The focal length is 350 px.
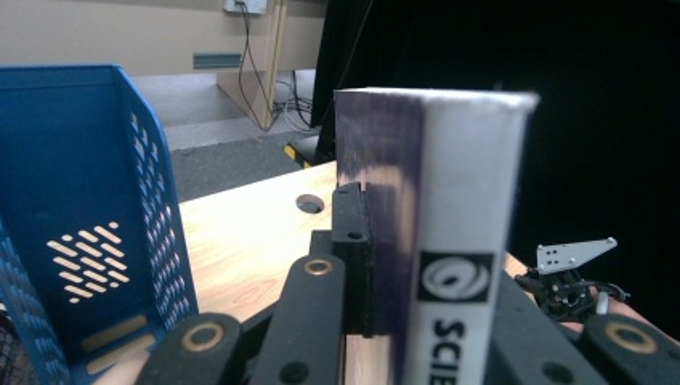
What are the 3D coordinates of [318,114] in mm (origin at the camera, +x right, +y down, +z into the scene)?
(-105, -377, 1699)

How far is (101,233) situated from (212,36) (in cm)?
135.1

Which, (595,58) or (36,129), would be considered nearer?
(36,129)

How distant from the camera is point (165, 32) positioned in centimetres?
129.9

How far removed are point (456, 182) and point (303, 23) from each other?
180.9 centimetres

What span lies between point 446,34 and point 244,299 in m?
1.390

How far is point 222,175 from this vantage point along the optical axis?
1513mm

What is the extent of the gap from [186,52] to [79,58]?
36.5cm

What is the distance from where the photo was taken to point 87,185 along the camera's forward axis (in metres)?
0.260

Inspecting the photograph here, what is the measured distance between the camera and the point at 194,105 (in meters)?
1.909

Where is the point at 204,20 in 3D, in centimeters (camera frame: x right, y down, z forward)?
(-53.2, -67.5, 135.5)

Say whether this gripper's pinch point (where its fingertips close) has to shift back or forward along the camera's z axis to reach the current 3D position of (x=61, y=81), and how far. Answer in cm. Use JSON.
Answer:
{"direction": "forward", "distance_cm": 10.1}

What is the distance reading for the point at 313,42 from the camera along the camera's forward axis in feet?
5.773

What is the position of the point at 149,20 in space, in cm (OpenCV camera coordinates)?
(-68.4, -61.8, 123.9)

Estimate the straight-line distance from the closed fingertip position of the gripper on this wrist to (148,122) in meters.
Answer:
0.159

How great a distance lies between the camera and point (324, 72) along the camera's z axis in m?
1.580

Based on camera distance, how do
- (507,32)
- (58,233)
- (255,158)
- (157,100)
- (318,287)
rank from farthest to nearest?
(157,100) > (255,158) > (507,32) > (58,233) > (318,287)

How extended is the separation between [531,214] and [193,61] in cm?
146.7

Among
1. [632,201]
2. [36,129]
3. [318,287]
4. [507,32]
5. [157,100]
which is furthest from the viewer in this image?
[157,100]

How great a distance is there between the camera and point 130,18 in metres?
1.200

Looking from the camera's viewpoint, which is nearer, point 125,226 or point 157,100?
point 125,226

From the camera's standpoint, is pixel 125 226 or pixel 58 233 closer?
pixel 58 233

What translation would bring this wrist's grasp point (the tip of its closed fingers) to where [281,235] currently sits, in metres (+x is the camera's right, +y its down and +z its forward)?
(-0.098, 0.058, 0.406)

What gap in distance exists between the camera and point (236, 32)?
1471 mm

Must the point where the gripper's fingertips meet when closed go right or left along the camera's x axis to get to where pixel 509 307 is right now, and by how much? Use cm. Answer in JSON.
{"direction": "right", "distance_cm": 2.1}

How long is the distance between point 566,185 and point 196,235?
46.08 inches

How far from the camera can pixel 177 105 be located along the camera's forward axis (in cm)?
186.1
